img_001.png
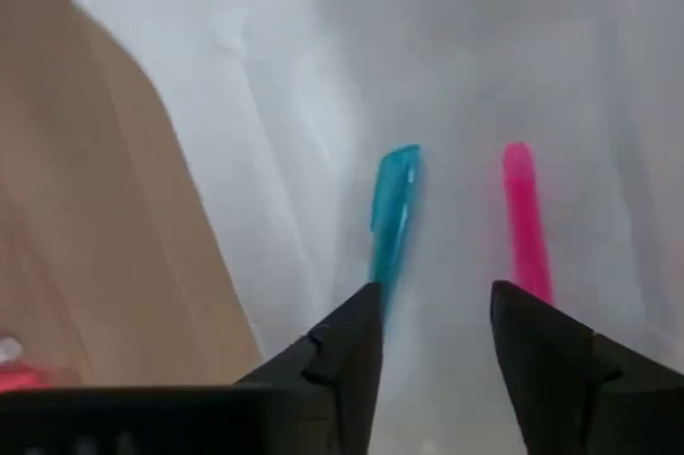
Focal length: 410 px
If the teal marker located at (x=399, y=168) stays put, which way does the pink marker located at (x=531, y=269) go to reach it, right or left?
left

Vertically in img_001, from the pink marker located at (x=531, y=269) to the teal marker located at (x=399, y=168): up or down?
up

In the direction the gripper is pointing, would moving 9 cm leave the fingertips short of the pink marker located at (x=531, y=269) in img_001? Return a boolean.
false

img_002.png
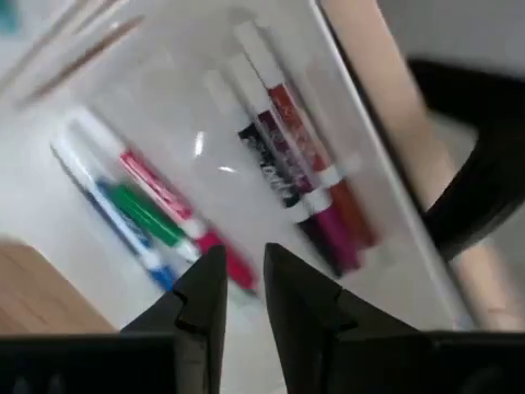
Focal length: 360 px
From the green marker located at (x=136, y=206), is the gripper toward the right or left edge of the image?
right

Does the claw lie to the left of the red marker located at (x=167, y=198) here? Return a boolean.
false

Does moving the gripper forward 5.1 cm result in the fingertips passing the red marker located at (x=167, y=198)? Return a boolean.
false

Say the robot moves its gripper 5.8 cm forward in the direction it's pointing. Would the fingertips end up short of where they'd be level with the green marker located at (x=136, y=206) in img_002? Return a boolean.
true

